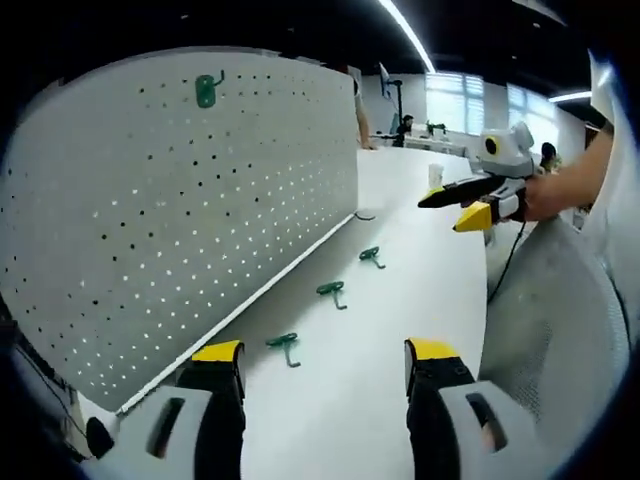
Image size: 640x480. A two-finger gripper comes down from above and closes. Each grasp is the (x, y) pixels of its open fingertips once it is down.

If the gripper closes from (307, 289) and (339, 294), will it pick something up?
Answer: No

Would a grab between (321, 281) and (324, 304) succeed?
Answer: Yes

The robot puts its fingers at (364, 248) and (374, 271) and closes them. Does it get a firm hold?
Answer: Yes

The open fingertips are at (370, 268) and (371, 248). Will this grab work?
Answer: Yes

